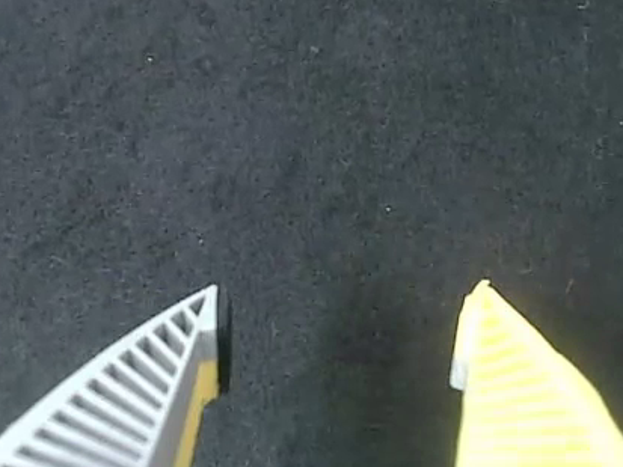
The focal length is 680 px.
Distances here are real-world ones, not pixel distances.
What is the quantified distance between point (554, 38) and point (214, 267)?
4.16 inches

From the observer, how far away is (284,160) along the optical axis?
0.177 m

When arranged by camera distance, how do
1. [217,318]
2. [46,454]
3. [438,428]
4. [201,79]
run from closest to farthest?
[46,454] → [217,318] → [438,428] → [201,79]

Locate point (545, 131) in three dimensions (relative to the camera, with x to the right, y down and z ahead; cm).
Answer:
(5.8, -2.6, 17.6)

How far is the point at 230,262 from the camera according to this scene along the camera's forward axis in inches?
6.74

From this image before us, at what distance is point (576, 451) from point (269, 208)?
0.335 feet

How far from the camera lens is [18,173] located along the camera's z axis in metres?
0.178

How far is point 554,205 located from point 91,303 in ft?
0.383

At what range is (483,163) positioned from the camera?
6.88 inches

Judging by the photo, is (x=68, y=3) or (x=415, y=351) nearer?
(x=415, y=351)

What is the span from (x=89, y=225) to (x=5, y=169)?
0.029 m

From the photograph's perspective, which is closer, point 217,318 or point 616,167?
point 217,318

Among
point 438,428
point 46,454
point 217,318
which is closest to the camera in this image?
point 46,454

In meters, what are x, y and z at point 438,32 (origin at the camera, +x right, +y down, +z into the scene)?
(0.033, -0.053, 0.183)

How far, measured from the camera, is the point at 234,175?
6.94 inches

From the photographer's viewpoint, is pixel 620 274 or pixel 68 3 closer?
pixel 620 274

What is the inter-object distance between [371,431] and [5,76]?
0.444ft

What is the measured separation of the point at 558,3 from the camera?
18.3 cm

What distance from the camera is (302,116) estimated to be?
0.179 meters

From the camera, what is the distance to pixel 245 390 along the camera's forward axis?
165 mm

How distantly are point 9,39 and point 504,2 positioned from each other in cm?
13.7

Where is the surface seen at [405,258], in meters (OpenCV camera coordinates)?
(0.023, 0.006, 0.170)

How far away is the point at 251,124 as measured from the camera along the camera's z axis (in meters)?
0.179
